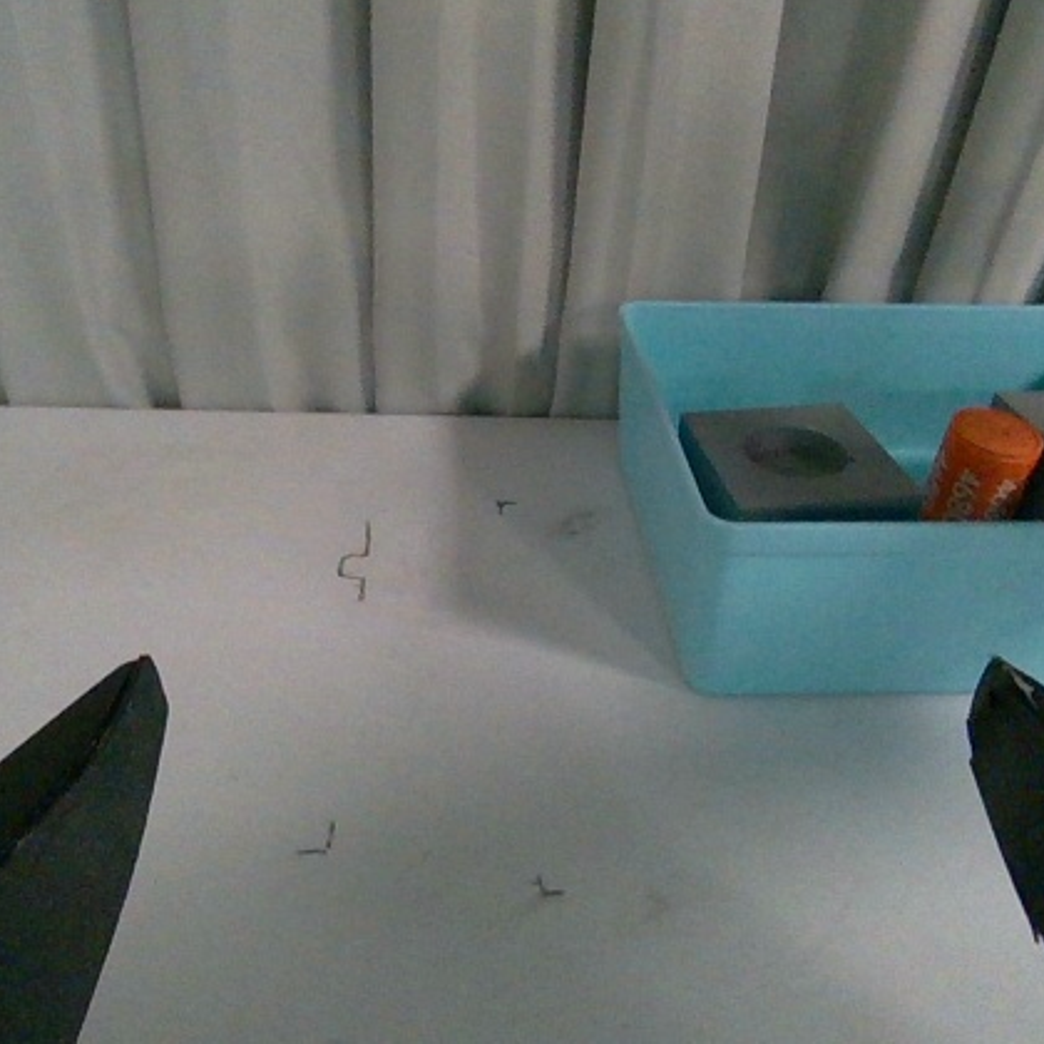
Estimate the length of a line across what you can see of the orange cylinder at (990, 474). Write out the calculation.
Physical size ≈ 4.3 cm
Endpoints: (938, 453), (1025, 488)
Size in pixels = √((1025 - 938)² + (488 - 453)²) = 94 px
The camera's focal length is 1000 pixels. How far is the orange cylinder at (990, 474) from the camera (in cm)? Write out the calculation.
Distance = focal length · physical size / size in pixels = 1000 · 4.3 / 94 = 45.7 cm
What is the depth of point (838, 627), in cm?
43.6
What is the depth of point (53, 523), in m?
0.572
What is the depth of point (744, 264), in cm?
62.8
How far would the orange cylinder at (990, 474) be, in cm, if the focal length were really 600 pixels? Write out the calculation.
Distance = focal length · physical size / size in pixels = 600 · 4.3 / 94 = 27.4 cm
